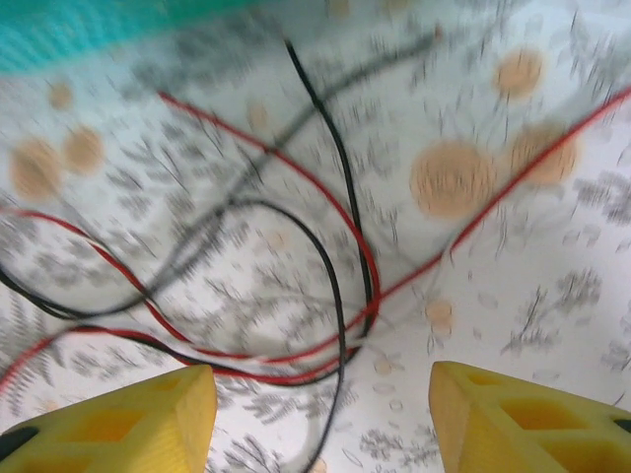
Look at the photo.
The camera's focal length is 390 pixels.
Camera frame question: should the TCP go up or down to point at the teal basket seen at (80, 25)?

up

Checking alignment with the teal basket: does the arm go left or right?

left

would 65 mm of forward travel leave the gripper short of the teal basket
Answer yes or no.

Yes.

